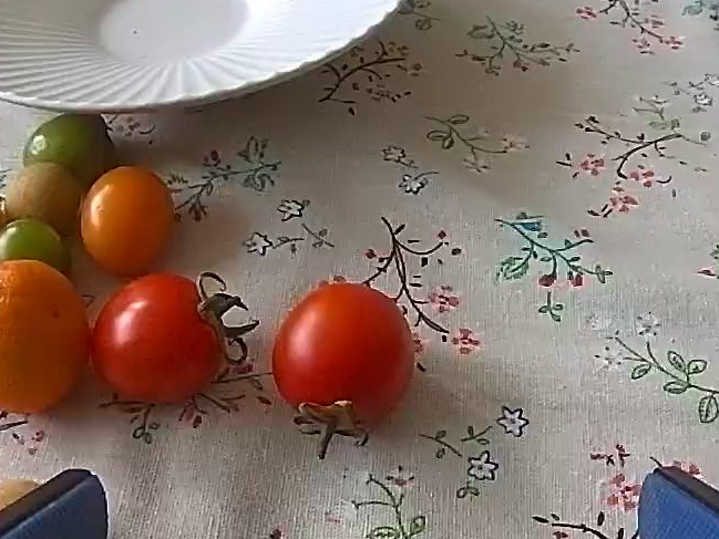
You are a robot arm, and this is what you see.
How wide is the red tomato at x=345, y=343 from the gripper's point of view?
37 mm.

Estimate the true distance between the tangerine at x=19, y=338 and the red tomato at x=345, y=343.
86 mm.

